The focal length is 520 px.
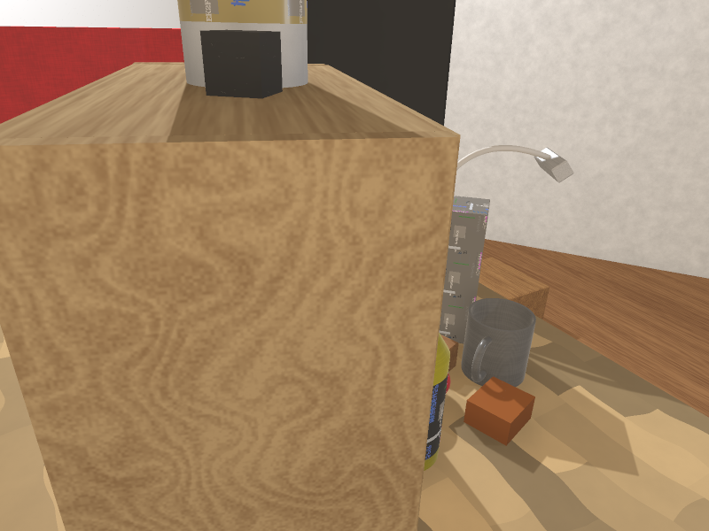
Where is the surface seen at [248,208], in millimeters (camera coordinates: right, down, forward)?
(-43, -23, 210)

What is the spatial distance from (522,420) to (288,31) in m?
0.471

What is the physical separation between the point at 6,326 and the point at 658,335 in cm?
285.6

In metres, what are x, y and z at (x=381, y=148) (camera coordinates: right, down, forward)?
(0.011, -0.048, 0.210)

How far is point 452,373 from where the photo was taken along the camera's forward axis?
26.84 inches

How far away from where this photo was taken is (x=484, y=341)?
617 millimetres

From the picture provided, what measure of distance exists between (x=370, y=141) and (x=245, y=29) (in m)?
0.176

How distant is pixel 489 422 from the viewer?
57.4cm

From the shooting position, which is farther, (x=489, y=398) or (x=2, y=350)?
(x=2, y=350)

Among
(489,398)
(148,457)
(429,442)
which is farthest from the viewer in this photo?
(489,398)

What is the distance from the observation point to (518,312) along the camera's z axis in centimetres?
68.3

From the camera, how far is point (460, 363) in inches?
27.69

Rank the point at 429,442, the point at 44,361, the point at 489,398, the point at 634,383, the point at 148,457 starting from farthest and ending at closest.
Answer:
the point at 634,383 > the point at 489,398 > the point at 429,442 > the point at 148,457 > the point at 44,361

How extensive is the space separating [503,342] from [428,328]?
0.403 meters

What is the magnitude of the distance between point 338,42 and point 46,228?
90.6 cm

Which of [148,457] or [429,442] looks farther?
[429,442]

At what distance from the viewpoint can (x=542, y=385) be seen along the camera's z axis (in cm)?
66.4

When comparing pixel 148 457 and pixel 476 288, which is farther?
pixel 476 288

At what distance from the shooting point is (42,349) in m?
0.218

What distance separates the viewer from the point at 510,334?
0.620 metres

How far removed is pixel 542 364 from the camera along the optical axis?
70.6 cm

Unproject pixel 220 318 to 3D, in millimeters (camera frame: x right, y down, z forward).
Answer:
(-59, 23, 228)

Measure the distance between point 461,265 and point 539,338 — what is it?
18.0 centimetres
